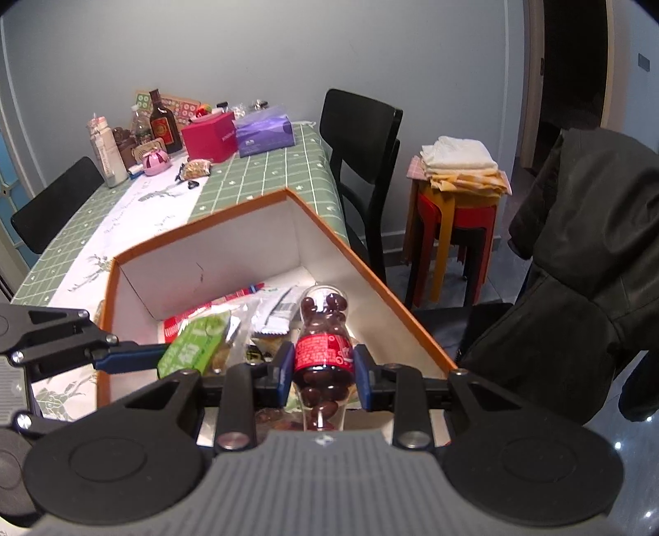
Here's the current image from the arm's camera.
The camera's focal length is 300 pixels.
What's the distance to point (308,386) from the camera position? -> 12.1 cm
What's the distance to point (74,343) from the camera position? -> 12.6 cm
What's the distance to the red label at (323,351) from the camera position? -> 13.0 cm
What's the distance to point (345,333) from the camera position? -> 14.7 cm
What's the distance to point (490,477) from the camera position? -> 4.1 cm
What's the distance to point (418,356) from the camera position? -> 18.5 cm
